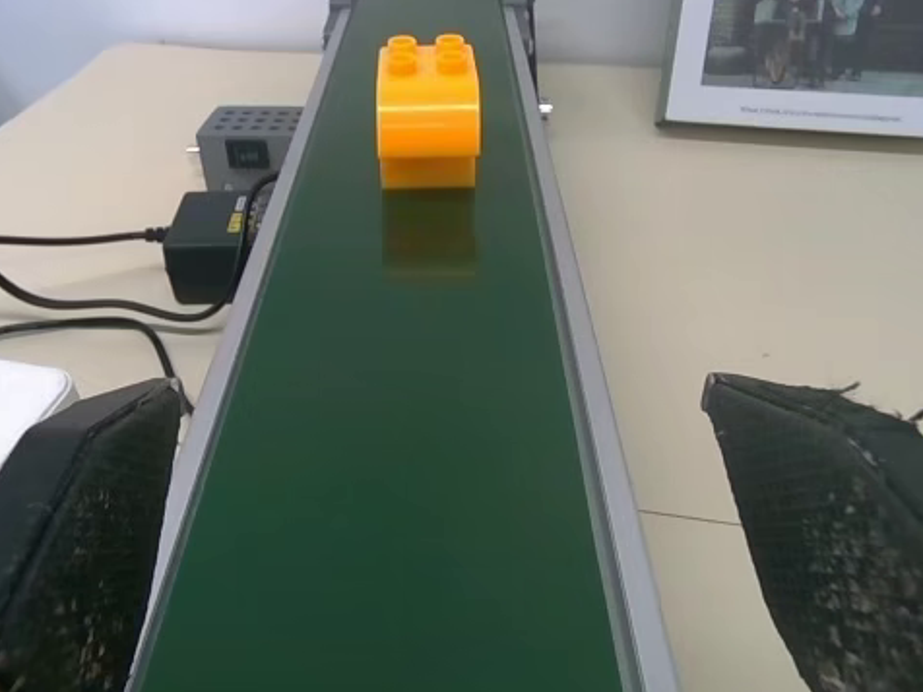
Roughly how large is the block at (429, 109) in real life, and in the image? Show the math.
True span ≈ 5.1 cm
Edge pixels: (429, 45), (429, 188)
Span in pixels = 188 - 45 = 143 px
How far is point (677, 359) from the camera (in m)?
0.29
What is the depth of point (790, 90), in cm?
44.3
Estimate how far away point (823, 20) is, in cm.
43.3
